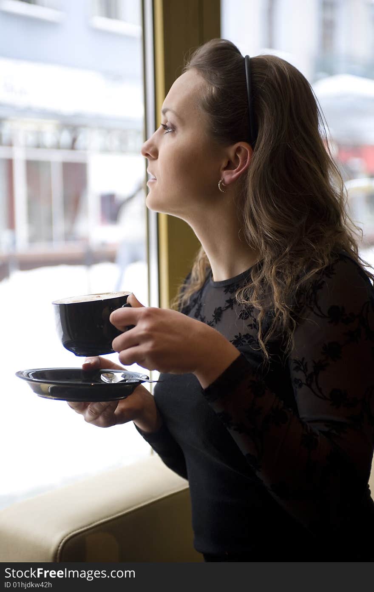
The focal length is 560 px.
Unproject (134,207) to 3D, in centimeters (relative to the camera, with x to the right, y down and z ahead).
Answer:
(-15, -25, 157)

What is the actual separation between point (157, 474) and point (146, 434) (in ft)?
0.79

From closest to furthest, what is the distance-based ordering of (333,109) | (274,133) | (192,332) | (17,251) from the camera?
(192,332)
(274,133)
(17,251)
(333,109)

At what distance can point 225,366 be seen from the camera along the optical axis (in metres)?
0.76

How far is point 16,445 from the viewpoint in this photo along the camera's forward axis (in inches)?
53.2

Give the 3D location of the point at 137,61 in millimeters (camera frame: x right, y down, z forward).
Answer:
(-136, -637, 1527)

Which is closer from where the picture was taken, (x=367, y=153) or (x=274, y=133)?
(x=274, y=133)

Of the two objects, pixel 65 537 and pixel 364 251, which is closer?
pixel 65 537

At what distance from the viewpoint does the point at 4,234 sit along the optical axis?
1280 millimetres

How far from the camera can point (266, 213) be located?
101 cm

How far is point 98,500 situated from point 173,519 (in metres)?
0.19

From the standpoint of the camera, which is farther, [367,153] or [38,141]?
[367,153]

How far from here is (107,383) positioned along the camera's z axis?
80cm

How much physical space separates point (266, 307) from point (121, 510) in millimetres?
560

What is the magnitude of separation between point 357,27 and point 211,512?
180 cm

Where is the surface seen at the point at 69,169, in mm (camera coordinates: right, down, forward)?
(-301, -325, 1440)

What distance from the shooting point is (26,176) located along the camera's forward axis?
1.36m

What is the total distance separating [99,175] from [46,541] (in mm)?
888

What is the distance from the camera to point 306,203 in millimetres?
1034

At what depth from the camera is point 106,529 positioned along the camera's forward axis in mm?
1142

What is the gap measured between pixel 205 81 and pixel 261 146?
0.17m

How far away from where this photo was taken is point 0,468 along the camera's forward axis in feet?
4.34

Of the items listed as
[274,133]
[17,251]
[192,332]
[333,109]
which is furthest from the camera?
[333,109]
